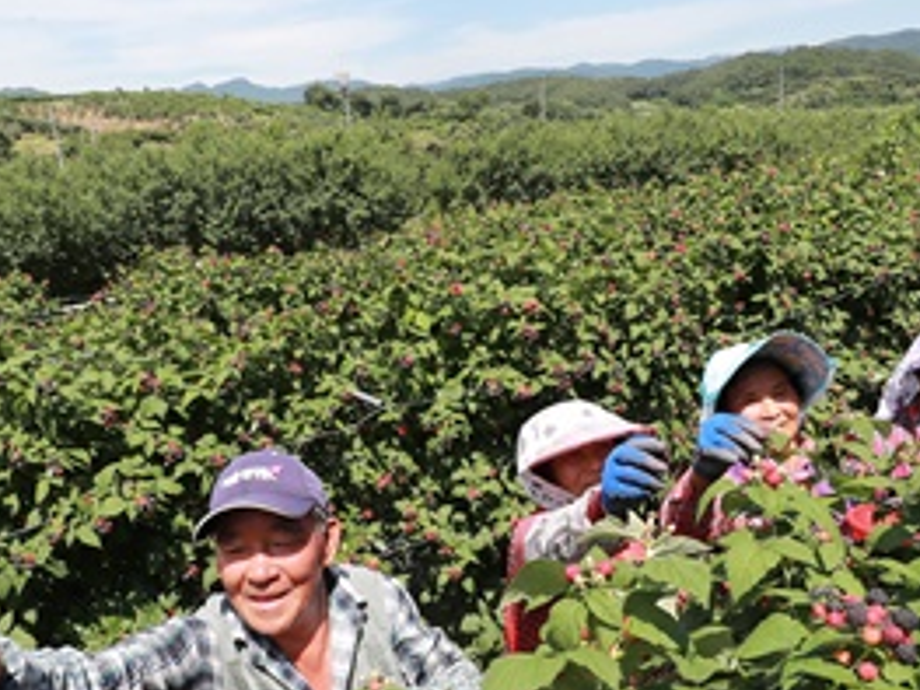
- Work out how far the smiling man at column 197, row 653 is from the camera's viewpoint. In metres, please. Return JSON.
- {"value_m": 1.804}
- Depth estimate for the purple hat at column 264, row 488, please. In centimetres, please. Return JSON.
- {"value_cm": 177.9}
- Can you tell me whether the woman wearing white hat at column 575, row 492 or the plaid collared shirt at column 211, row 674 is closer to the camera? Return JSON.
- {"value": "plaid collared shirt"}
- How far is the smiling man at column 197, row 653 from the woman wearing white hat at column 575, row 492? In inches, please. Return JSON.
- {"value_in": 30.4}
